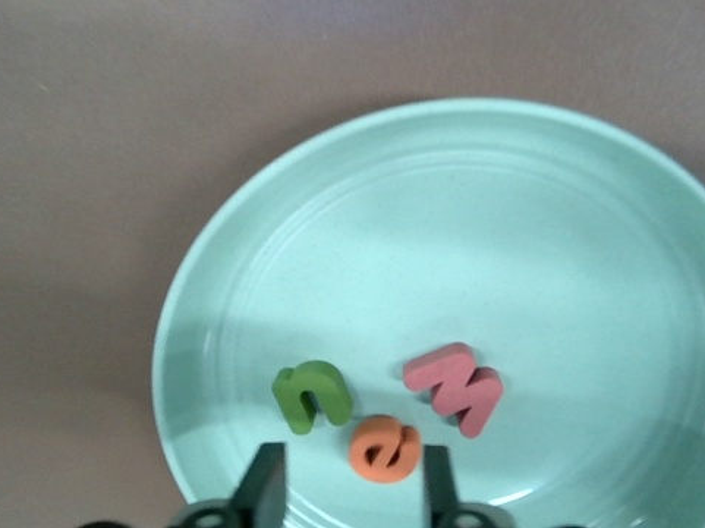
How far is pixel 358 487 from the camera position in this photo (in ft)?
0.71

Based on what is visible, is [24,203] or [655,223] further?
[24,203]

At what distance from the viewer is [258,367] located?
201mm

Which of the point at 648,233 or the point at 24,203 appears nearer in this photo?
the point at 648,233

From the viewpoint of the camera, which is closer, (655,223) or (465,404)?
(655,223)

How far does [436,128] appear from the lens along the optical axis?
160 mm

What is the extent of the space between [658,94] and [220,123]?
5.36 inches

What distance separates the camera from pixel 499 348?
0.20 metres

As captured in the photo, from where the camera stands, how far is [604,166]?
6.37 inches

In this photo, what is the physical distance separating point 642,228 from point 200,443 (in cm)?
16.2

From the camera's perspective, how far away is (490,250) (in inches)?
7.22

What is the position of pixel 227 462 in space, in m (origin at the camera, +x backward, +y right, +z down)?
(-0.205, -0.044, 0.071)

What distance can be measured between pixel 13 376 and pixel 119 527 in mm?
128

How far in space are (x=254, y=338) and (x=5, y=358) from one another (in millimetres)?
97

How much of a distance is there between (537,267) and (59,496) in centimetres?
20.9

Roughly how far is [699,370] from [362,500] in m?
0.13

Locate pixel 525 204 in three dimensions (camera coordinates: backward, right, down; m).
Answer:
(-0.176, 0.055, -0.019)

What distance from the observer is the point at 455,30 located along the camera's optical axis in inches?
6.56

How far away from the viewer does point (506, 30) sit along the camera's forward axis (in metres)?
0.17

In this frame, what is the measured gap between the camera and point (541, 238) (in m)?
0.18

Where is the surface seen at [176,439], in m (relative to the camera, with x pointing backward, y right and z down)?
(-0.191, -0.058, 0.058)
